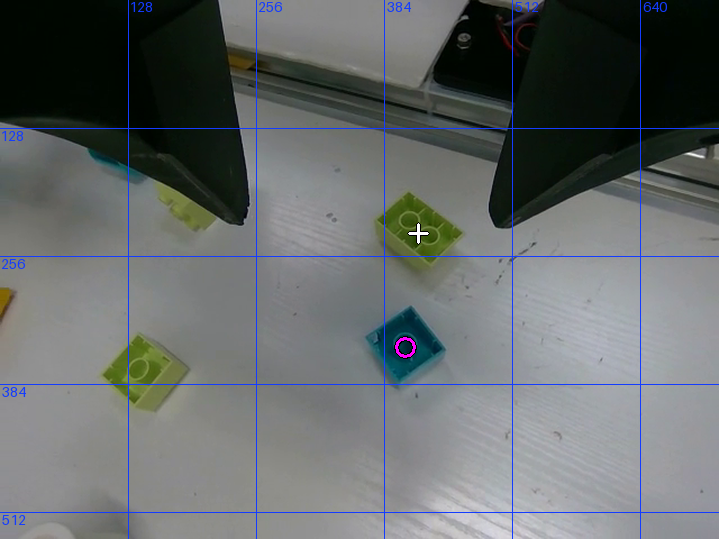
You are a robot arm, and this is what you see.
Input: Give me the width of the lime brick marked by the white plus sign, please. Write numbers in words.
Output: Four centimetres.
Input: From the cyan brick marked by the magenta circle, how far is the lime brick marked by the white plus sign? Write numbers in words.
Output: Seven centimetres.
